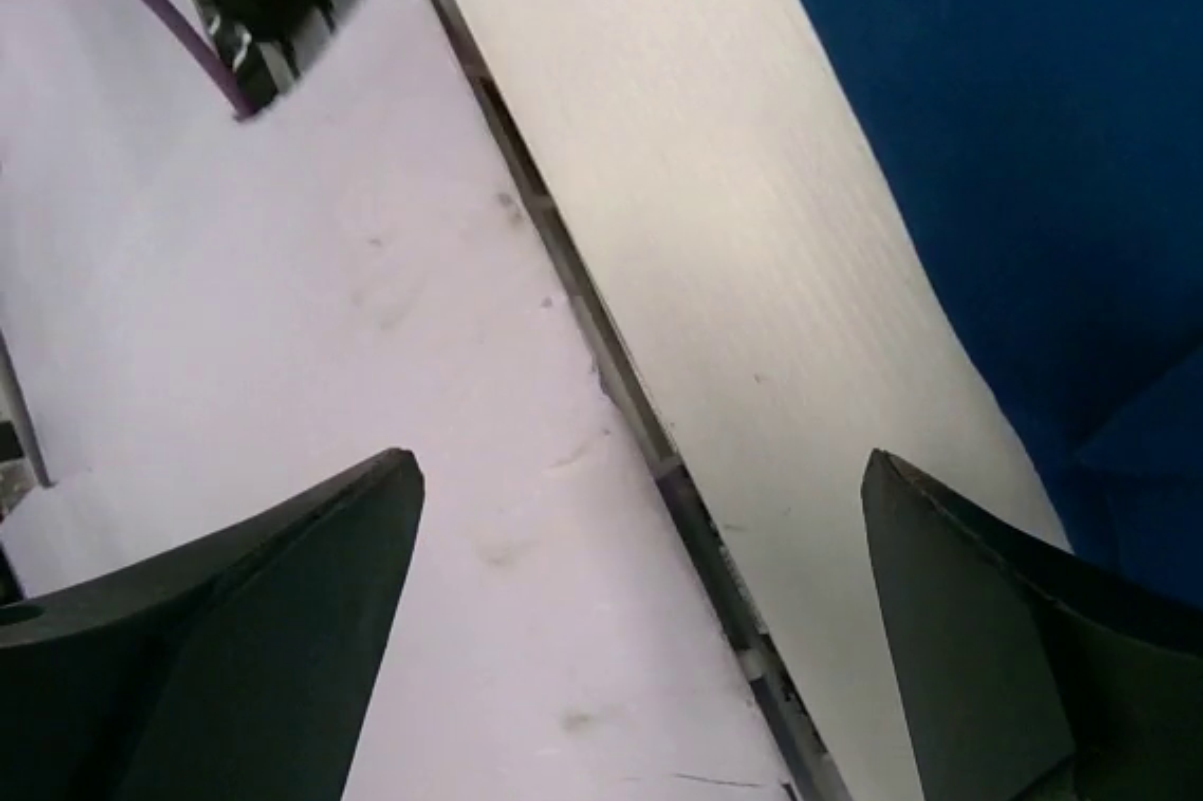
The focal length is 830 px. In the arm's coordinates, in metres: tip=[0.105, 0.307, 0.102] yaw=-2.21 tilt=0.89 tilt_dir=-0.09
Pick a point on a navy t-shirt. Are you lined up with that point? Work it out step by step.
Navy t-shirt: pixel (1100, 132)
Spot straight below the gripper: (830, 396)
Gap right in the image ≈ 0.061 m
Gap up in the image ≈ 0.064 m
Image right, in the arm's axes = (cos(yaw), sin(yaw)) = (cos(-2.21), sin(-2.21)) = (-0.597, -0.803)
Image up, in the arm's axes = (-sin(yaw), cos(yaw)) = (0.803, -0.597)
Move = gap right × image right + gap up × image up = 0.061 × (-0.597, -0.803) + 0.064 × (0.803, -0.597) = (0.015, -0.087) m
New position = tip + move = (0.105, 0.307) + (0.015, -0.087) = (0.120, 0.220) m
Length of the move = √(0.015² + (-0.087)²) = 0.088 m
Lined up (within 0.02 m)? 0.088 ≥ 0.02, so no
